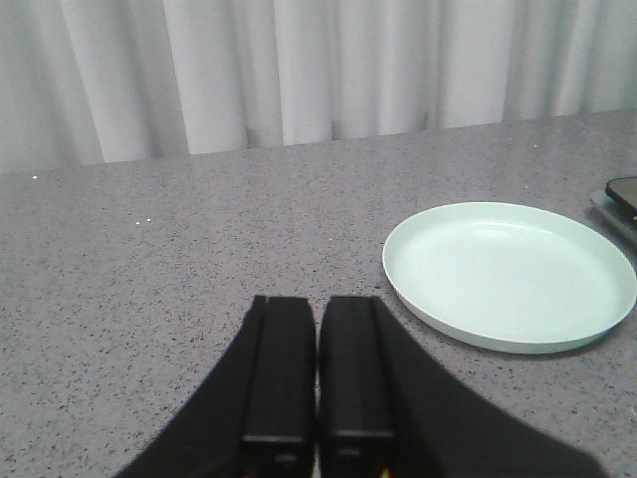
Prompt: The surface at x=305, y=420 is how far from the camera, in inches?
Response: around 2.9 in

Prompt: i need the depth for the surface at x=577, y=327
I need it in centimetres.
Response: around 33.7 cm

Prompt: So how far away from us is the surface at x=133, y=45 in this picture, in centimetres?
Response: around 63.1 cm

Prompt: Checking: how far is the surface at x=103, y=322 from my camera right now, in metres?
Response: around 0.380 m

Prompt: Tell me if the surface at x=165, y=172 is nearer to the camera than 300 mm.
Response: no

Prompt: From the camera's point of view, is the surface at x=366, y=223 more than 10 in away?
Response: yes

